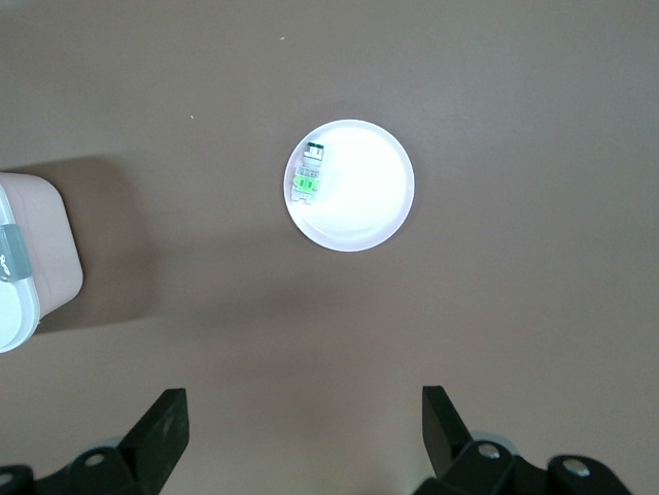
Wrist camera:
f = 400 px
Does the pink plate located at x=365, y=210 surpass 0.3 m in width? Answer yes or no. No
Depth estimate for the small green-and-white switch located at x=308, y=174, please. About 54.9 cm
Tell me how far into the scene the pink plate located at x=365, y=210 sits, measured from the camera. About 58.2 cm
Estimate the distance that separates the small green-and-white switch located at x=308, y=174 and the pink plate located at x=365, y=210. About 9.9 cm
